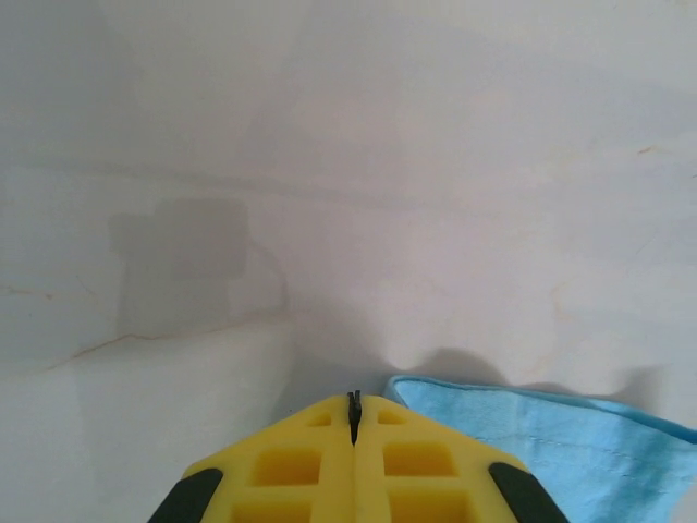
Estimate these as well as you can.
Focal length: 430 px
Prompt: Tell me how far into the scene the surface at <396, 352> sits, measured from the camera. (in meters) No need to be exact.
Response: 0.13 m.

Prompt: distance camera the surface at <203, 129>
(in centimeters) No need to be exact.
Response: 11 cm.

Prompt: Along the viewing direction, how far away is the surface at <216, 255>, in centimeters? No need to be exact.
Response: 11 cm.

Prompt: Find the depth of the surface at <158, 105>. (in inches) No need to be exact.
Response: 4 in.

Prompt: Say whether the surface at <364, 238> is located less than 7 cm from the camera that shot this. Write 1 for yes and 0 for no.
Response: 0

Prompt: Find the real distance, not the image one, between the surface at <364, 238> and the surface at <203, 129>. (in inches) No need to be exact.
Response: 2 in.

